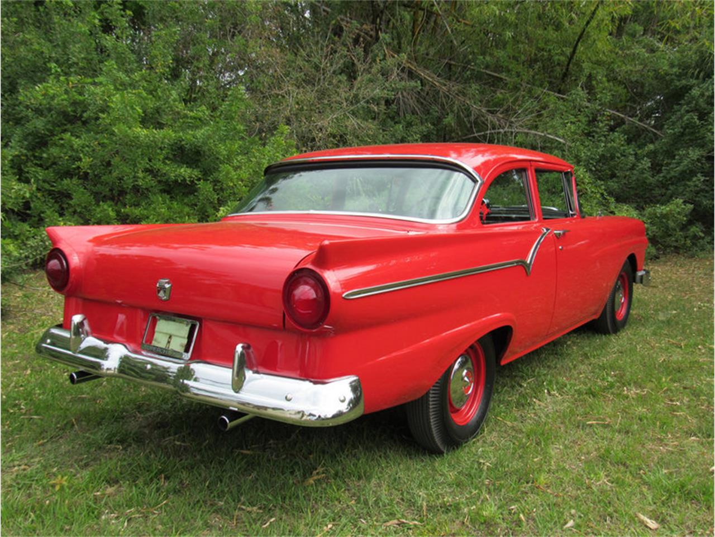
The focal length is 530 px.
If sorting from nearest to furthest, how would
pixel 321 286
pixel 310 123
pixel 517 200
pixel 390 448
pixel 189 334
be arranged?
pixel 321 286, pixel 189 334, pixel 390 448, pixel 517 200, pixel 310 123

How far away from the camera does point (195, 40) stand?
8.77 meters

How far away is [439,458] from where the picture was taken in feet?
8.85

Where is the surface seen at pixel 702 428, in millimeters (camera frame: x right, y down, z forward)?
(1985, 918, 3066)

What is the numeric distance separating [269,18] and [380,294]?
357 inches

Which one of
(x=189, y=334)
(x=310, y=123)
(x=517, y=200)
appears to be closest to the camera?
(x=189, y=334)

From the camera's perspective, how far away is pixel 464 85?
1141cm

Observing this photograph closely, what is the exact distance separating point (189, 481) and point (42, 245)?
14.1 feet

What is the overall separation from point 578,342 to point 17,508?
4213 mm

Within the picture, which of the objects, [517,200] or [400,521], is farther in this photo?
[517,200]

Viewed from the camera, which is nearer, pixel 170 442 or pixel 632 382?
pixel 170 442

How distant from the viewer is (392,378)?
2.23 meters

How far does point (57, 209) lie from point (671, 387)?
7.44 meters

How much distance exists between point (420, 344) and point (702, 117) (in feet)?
33.3

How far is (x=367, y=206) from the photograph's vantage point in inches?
118

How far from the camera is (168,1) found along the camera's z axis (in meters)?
8.34

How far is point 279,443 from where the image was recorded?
9.32 feet

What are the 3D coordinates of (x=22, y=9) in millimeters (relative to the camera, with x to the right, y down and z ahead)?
(-5072, -3922, 8070)

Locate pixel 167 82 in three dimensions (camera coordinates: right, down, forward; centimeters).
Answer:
(-283, -277, 794)

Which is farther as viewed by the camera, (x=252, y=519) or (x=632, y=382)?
(x=632, y=382)

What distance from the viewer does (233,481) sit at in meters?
2.48

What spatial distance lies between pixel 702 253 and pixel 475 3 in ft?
20.6

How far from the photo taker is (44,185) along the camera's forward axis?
7250 millimetres
